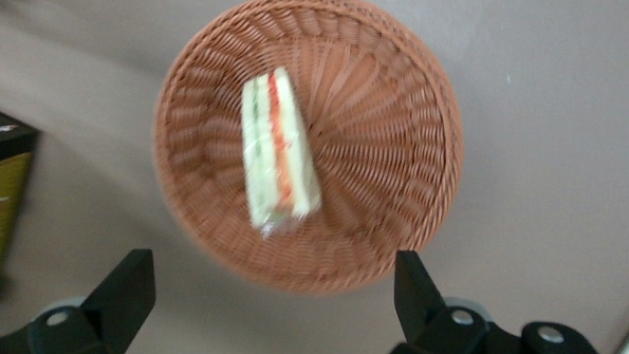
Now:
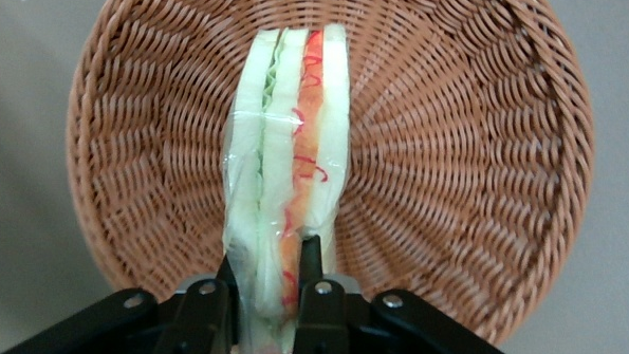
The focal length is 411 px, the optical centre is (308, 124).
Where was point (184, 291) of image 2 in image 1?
on the gripper
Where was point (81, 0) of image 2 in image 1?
[136, 106]
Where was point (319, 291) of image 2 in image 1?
on the gripper
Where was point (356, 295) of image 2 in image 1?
on the gripper
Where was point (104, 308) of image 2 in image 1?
on the gripper
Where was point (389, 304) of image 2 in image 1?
on the gripper
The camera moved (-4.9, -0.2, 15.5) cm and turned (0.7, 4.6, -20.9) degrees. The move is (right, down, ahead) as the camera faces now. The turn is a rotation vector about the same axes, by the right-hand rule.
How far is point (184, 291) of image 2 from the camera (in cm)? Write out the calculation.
In image 1: it moves with the camera, so can't triangulate
Depth by eye ≈ 11.8 cm
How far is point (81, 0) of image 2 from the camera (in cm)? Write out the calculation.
In image 1: (136, 106)
Lens distortion: small
Corrected for the turn = (136, 106) rotated by (-0.7, -4.6, 20.9) degrees = (115, 42)
Parallax in y = 42 - 0 = 42 px
Pixels from centre = 42 - 124 = -82 px
Depth = (focal length * move down - pixels from centre * move ahead) / parallax = (411 * (-0.2) - (-82) * 15.5) / 42 = (-82.2 - (-1271)) / 42 = 1188.8 / 42 = 28.3 cm
